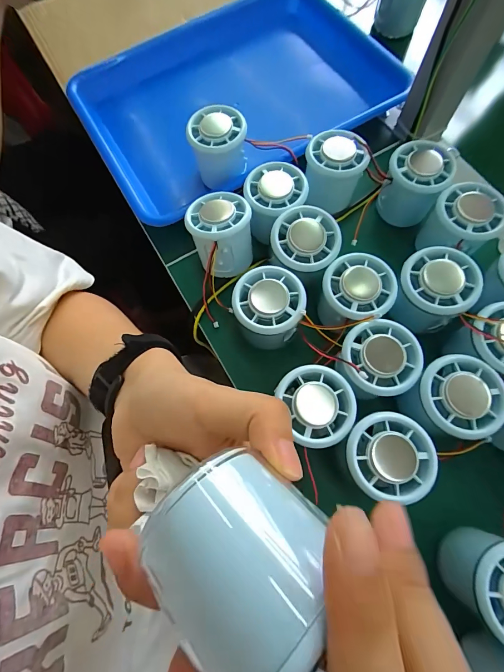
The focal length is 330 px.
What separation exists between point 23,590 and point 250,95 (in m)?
0.562

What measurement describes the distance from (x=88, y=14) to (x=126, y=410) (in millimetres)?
626

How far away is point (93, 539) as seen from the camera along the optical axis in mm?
262

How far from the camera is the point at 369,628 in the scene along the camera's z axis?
0.236ft

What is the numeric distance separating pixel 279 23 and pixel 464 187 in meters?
0.336

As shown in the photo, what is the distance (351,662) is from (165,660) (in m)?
0.331

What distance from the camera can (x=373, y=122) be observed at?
39.0 centimetres

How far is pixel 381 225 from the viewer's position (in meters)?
0.352

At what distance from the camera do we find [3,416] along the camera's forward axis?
0.199 metres

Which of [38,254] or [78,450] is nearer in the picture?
[78,450]

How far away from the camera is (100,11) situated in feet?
1.606

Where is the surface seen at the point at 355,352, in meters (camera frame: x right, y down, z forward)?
(0.078, 0.012, 0.248)

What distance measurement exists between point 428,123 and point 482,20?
8.9 centimetres

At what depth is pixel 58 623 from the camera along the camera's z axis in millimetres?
199

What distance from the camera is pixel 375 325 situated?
248 millimetres

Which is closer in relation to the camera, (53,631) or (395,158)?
(53,631)

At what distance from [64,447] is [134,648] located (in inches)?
7.51

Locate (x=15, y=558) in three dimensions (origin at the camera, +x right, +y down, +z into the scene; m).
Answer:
(-0.137, 0.129, 0.190)

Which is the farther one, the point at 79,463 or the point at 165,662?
the point at 165,662

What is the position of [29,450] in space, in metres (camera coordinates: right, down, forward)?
(-0.144, 0.074, 0.212)

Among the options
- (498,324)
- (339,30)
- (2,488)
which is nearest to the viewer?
(2,488)

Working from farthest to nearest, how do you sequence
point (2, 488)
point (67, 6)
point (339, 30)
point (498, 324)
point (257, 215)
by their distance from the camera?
point (67, 6) > point (339, 30) > point (257, 215) > point (498, 324) > point (2, 488)

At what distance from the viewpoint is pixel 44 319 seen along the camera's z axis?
0.920 feet
